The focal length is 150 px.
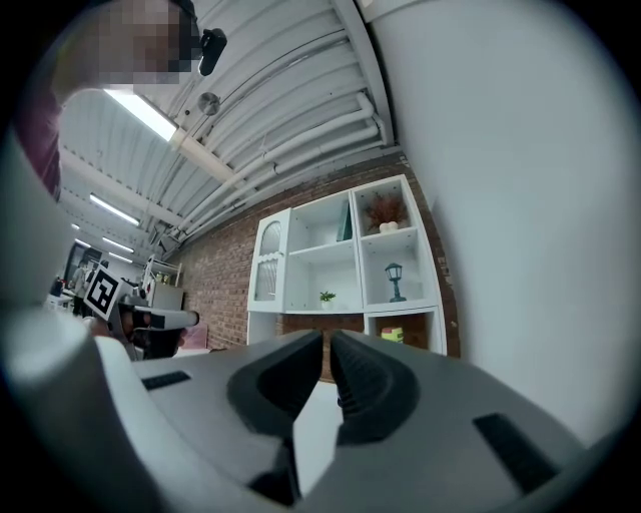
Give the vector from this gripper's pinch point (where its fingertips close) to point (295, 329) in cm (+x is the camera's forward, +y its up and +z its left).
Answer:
(91.6, -49.3, 20.0)

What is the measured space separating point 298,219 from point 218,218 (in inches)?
75.59

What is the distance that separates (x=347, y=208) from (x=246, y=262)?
1249mm

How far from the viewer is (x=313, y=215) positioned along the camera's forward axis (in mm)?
1033

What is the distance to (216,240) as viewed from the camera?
2.045 metres

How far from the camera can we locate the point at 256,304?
0.826 m

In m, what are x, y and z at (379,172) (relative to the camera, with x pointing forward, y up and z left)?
(1.198, 0.717, -0.481)

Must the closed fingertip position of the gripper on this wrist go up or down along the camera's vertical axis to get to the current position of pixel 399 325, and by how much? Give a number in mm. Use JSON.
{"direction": "down", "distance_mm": 349}

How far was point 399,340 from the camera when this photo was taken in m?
0.491

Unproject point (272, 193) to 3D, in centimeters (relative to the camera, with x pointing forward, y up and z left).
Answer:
(173.9, 74.3, 63.5)

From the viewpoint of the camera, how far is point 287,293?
2.614 feet

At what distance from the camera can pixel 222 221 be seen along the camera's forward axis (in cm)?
217.5

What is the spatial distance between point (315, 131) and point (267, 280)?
1.170 metres

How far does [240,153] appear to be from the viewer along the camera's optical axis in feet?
5.006

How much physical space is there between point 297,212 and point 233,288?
1.146 m

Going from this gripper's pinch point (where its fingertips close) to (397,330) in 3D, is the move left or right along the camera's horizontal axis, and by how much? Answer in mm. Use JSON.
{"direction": "right", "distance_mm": 285}

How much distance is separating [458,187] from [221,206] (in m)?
2.379

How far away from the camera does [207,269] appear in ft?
6.245

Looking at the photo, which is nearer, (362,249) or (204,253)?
(362,249)

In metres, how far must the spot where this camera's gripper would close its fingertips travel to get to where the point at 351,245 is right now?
0.668

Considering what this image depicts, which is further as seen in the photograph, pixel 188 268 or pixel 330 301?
pixel 188 268

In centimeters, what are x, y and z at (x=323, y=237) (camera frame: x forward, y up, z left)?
(108.9, 11.7, 1.0)

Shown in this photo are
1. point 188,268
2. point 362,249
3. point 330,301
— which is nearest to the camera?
point 362,249

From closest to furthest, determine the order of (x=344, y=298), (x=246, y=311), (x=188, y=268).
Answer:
(x=344, y=298), (x=246, y=311), (x=188, y=268)

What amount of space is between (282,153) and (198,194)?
1.948 meters

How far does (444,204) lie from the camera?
2.203 feet

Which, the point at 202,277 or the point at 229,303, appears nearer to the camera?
the point at 229,303
